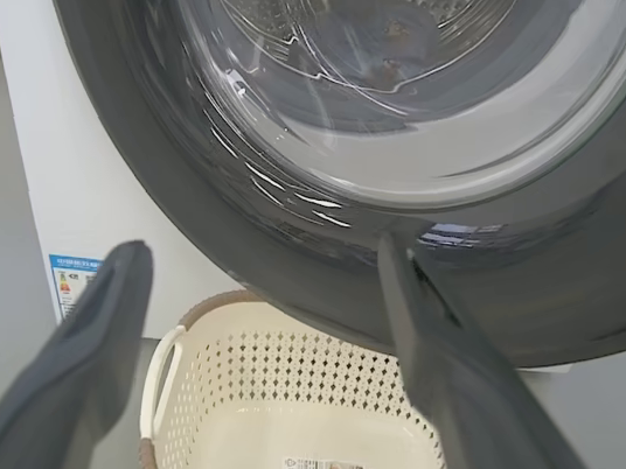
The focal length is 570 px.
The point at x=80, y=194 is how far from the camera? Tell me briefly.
It's about 51.5 centimetres away.

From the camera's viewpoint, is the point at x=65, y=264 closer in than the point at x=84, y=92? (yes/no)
No.

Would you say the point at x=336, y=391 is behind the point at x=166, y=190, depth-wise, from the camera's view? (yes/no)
Yes.

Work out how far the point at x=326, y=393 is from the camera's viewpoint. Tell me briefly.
It's roughly 61.7 centimetres from the lens.

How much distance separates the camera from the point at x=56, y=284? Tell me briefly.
Estimated at 59.0 centimetres.

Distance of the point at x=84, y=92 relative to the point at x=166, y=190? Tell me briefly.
About 10.8 centimetres apart.

